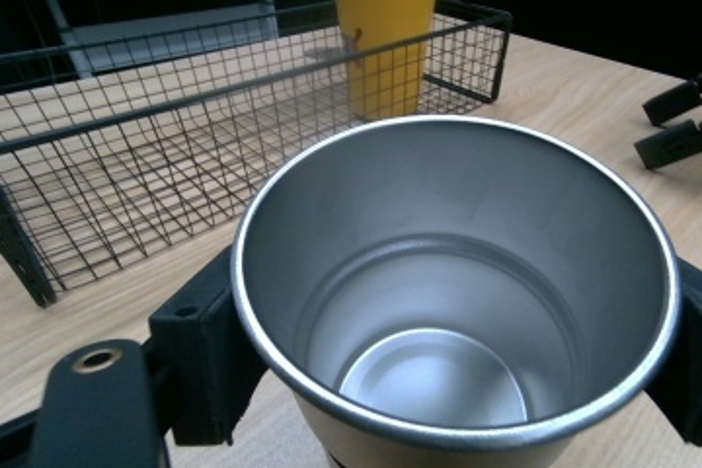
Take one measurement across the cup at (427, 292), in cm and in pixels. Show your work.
Actual size: about 6.6 cm
Endpoints: (234, 292), (679, 292)
Size in the image = 679 - 234 = 445 px
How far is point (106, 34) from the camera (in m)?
1.447
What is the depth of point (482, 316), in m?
0.120
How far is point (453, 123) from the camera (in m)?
0.090
